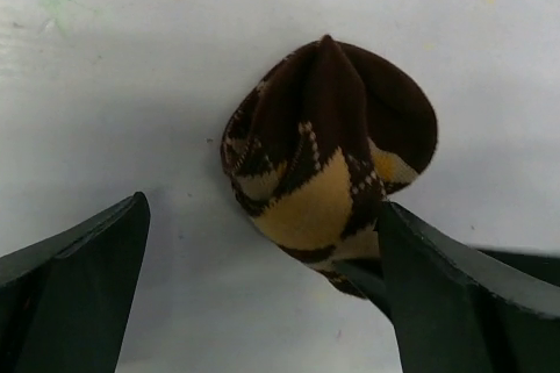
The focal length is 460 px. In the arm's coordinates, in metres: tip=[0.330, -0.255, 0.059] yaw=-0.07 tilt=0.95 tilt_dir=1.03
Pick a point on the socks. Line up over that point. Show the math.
Socks: pixel (327, 146)
Going straight down, the gripper lands at: (236, 200)
Offset right in the picture ≈ 0.021 m
Offset up in the picture ≈ 0.020 m
Picture right, in the arm's axes = (cos(yaw), sin(yaw)) = (cos(-0.07), sin(-0.07)) = (0.998, -0.070)
Picture up, in the arm's axes = (-sin(yaw), cos(yaw)) = (0.070, 0.998)
Move = offset right × picture right + offset up × picture up = 0.021 × (0.998, -0.070) + 0.020 × (0.070, 0.998) = (0.022, 0.018) m
Goal = tip + move = (0.330, -0.255) + (0.022, 0.018) = (0.352, -0.237) m
Length of the move = √(0.022² + 0.018²) = 0.028 m
Already lined up (within 0.02 m)? 0.028 ≥ 0.02, so no
